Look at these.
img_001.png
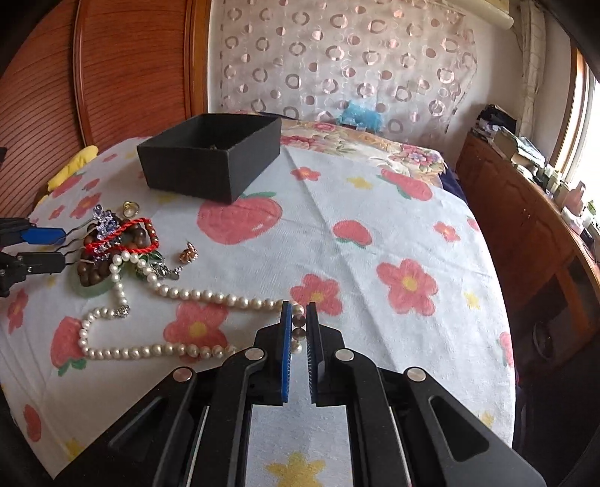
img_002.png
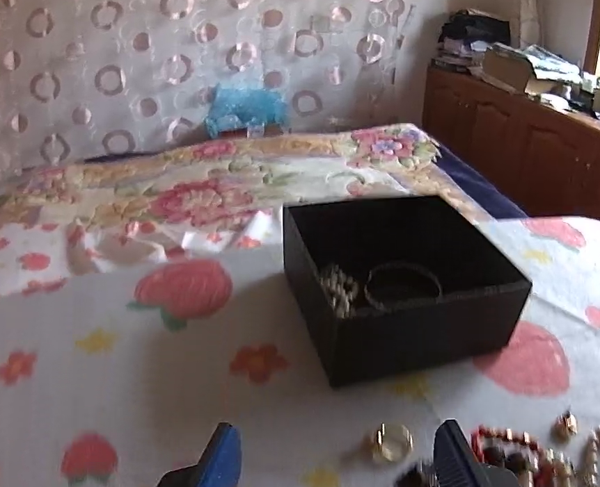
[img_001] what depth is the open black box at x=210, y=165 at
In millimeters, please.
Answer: 183
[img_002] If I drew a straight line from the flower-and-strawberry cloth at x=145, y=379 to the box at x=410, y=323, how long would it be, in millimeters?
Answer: 160
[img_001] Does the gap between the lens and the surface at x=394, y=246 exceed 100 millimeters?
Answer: yes
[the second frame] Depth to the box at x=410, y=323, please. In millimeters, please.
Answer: 218
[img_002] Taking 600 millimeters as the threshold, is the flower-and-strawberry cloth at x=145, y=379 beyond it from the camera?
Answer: no
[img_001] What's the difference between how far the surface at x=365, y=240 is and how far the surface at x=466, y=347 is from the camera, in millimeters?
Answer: 67
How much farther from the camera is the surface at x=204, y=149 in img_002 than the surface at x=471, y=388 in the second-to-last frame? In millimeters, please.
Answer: 1265
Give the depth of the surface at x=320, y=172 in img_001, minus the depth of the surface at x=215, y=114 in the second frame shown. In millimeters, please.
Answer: -1719
